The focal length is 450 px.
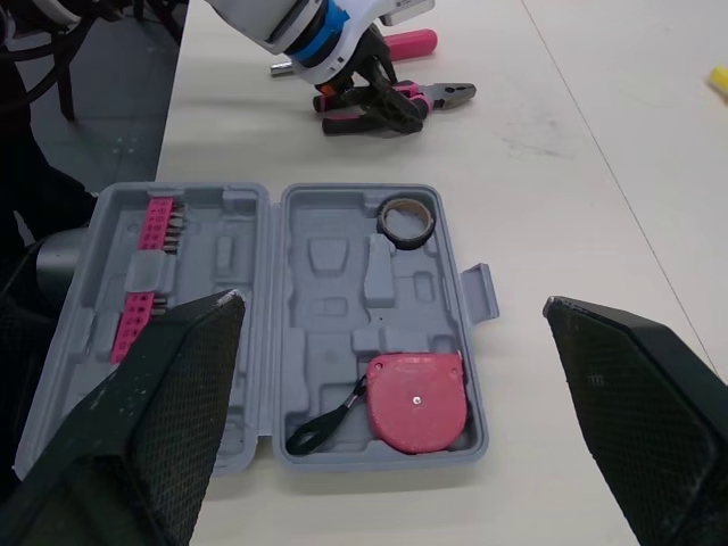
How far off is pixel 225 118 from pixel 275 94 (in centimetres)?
5.4

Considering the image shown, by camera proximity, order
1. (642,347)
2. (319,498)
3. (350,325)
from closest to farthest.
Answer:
(642,347) → (319,498) → (350,325)

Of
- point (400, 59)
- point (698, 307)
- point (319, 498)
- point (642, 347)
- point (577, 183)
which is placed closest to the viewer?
point (642, 347)

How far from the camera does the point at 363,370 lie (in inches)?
10.69

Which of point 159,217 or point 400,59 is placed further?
point 400,59

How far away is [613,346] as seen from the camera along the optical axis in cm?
7.6

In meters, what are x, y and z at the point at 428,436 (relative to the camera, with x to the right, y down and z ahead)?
(0.035, 0.089, 0.244)

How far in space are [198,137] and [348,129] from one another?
4.97 inches

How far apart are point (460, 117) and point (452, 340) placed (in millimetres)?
227

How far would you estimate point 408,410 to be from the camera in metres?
0.251

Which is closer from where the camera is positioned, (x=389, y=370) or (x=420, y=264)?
(x=389, y=370)

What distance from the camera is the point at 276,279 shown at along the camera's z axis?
11.47 inches

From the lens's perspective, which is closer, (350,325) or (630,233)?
(350,325)

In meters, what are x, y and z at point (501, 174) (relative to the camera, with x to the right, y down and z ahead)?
(0.115, -0.085, 0.375)

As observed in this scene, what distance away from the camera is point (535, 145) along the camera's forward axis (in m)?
0.399

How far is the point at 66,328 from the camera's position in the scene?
255 millimetres

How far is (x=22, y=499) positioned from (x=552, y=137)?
1.451ft

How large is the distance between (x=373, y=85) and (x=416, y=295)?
17.5 cm

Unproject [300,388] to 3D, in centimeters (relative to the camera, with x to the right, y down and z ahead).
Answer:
(-3.8, 6.6, 25.9)

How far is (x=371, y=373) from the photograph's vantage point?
261mm

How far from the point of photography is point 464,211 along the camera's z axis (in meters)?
0.349

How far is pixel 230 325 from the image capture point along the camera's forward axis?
0.296 feet

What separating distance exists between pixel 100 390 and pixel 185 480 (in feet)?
0.064
